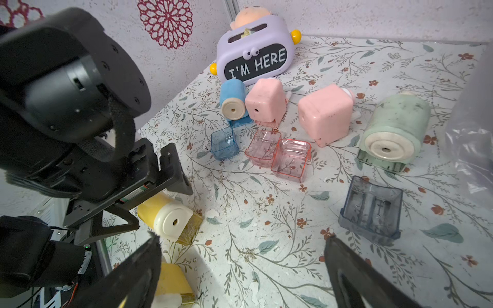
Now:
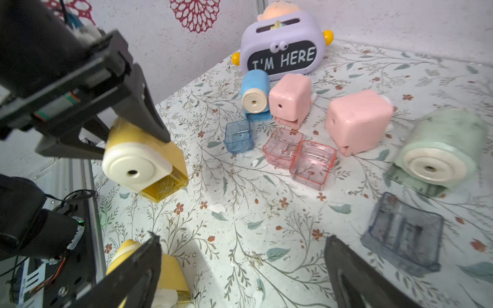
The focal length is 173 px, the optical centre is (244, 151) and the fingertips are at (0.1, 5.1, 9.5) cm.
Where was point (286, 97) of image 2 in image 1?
[260, 102]
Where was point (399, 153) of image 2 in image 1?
[362, 139]
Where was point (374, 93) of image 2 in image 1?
[337, 86]
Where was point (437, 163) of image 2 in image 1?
[390, 145]
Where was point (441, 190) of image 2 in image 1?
[403, 166]
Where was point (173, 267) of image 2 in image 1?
[176, 273]
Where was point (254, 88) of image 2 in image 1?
[230, 97]
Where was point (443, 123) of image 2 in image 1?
[391, 108]
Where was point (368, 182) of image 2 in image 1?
[342, 168]
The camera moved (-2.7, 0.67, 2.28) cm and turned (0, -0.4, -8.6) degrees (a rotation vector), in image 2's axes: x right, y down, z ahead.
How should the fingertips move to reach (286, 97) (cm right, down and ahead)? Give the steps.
In image 1: (260, 102)
Lens distortion: small
Corrected for the turn = (260, 102) rotated by (0, 0.4, 8.6) degrees = (268, 105)
Shift in x = 268 - 286 = -18 px
Pixels from centre = 268 - 244 = 24 px
Depth = (focal length · move right - pixels from centre · move ahead) / shift = (173 · (-2.7) - 24 · 2.28) / (-18) = (-467.1 - 54.72) / (-18) = -521.82 / (-18) = 29.0 cm
Right of the camera ≈ 7.1 cm
Down from the camera ≈ -8.4 cm
Offset = (right, down, depth) - fingertips = (7.1, -8.4, 29.0) - (0.1, 5.1, 9.5) = (7.0, -13.5, 19.5) cm
If I closed now, would that point be between the fingertips? no
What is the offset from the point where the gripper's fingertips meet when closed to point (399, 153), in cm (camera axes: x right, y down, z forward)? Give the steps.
In image 1: (362, 139)
Lens distortion: small
Corrected for the turn = (362, 139) rotated by (0, 0.4, 8.6) degrees = (364, 157)
Shift in x = 364 - 399 = -35 px
Pixels from centre = 364 - 244 = 120 px
Depth = (focal length · move right - pixels from centre · move ahead) / shift = (173 · (-2.7) - 120 · 2.28) / (-35) = (-467.1 - 273.6) / (-35) = -740.7 / (-35) = 21.2 cm
Right of the camera ≈ 19.2 cm
Down from the camera ≈ 0.3 cm
Offset = (right, down, depth) - fingertips = (19.2, 0.3, 21.2) - (0.1, 5.1, 9.5) = (19.1, -4.8, 11.7) cm
If I closed now, would that point be between the fingertips? no
